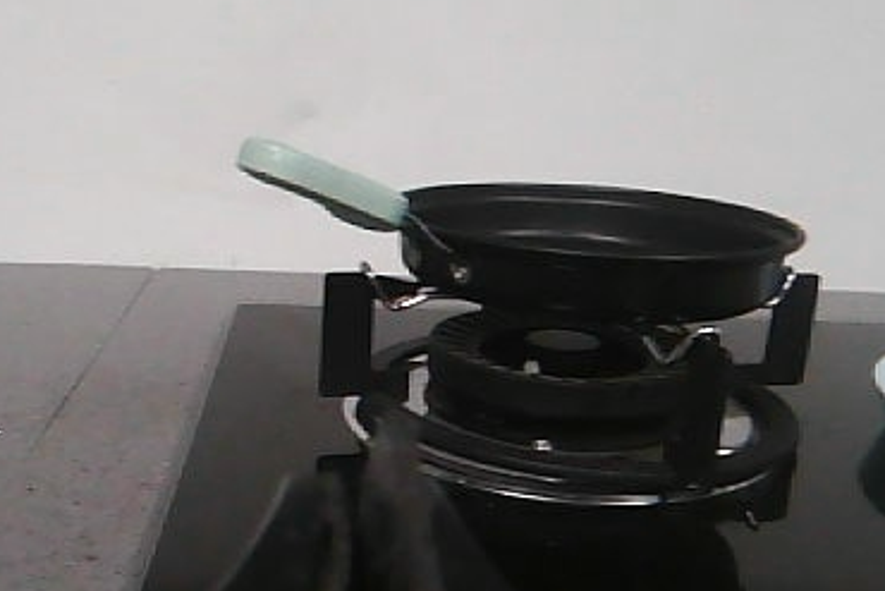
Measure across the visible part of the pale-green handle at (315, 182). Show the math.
Physical size ~ 6.2 cm
Endpoints: (239, 152), (403, 218)
Apparent size = sqrt((403 - 239)**2 + (218 - 152)**2) = 177 px
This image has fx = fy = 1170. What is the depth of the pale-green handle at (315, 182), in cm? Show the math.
Distance from the camera = focal length * physical size / apparent size = 1170 * 6.2 / 177 = 41.0 cm
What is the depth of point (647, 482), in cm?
40.2
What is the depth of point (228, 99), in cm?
72.0
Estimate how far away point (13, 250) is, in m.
0.741
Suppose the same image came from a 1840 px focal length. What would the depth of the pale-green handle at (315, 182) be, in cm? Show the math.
Distance from the camera = focal length * physical size / apparent size = 1840 * 6.2 / 177 = 64.5 cm
